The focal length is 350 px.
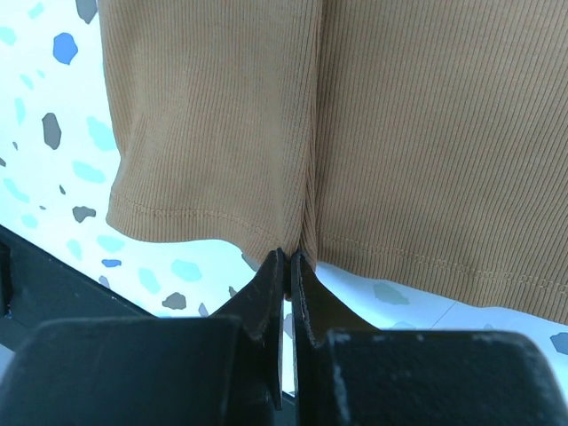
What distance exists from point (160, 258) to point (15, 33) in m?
0.13

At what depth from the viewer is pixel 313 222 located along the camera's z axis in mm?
145

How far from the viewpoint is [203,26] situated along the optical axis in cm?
13.2

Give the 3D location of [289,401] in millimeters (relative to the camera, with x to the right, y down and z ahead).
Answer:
(-1, 111, 210)

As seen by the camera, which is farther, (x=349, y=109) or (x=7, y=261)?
(x=7, y=261)

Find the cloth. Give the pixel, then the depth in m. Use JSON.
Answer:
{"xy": [355, 124], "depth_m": 0.129}

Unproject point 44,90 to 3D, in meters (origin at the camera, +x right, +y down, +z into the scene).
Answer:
(-0.121, -0.063, 0.170)

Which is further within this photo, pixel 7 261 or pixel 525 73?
pixel 7 261

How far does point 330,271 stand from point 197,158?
0.08 m

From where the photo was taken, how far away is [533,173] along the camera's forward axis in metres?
0.12

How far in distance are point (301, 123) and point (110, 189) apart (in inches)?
4.10

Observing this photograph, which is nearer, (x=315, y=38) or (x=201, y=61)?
(x=315, y=38)

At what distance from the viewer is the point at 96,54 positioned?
0.15m

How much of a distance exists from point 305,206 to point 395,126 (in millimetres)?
46

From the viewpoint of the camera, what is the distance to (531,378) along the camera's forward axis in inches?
1.19

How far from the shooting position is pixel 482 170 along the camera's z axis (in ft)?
0.40

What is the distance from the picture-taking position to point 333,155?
136mm

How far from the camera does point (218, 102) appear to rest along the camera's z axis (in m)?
0.14
